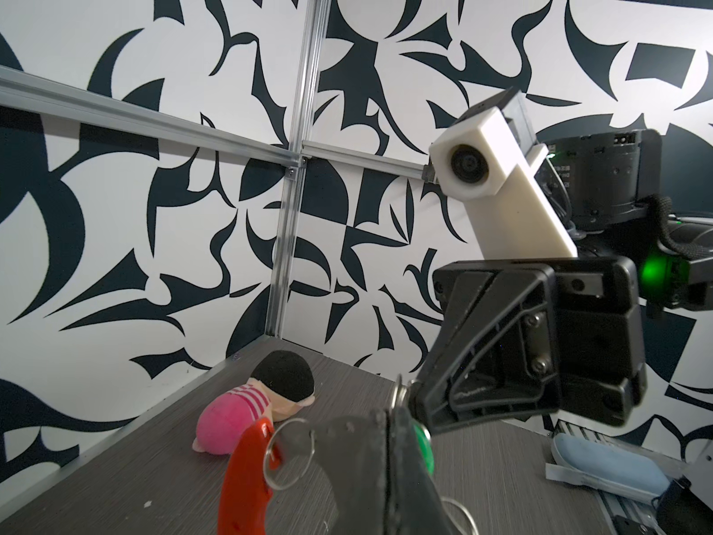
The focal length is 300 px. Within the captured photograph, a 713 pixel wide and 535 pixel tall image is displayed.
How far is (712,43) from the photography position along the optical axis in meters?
0.456

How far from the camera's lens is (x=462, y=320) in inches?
5.20

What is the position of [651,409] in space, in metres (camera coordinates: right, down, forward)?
(0.628, 0.285, 0.586)

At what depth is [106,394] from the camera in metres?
0.479

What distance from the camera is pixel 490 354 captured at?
14.7 centimetres

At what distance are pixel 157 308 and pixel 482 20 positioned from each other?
2.588 ft

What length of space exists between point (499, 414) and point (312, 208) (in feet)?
2.275

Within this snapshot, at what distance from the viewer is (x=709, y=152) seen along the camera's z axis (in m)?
0.483

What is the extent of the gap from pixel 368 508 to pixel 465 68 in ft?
2.390

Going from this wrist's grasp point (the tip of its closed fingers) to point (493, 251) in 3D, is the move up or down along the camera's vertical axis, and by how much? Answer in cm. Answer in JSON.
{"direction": "up", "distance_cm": 5.6}

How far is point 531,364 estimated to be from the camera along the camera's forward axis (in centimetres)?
13.5

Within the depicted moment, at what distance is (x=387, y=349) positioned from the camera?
0.763m

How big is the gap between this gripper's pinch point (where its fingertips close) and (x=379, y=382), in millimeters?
619

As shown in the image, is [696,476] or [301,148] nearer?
[696,476]

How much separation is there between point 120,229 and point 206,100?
0.226m

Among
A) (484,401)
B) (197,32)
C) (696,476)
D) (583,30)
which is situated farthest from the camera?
(583,30)

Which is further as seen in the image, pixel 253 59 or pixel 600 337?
pixel 253 59

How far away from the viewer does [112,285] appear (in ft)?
1.475

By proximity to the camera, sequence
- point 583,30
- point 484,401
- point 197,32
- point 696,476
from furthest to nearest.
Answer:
1. point 583,30
2. point 197,32
3. point 696,476
4. point 484,401

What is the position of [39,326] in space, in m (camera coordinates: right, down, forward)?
(-0.362, 0.062, 0.387)

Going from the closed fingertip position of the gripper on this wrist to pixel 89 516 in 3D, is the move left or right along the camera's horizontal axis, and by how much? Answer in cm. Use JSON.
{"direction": "left", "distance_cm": 30.2}

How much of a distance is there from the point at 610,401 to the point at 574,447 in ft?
1.820

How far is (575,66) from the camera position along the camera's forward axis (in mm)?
531

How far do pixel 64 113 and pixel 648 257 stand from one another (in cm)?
53.0

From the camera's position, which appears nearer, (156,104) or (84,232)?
(84,232)

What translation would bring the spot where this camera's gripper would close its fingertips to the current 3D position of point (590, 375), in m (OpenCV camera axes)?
(0.098, -0.001, 0.032)

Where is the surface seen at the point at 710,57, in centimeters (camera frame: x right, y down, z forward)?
(63.7, -35.4, 46.0)
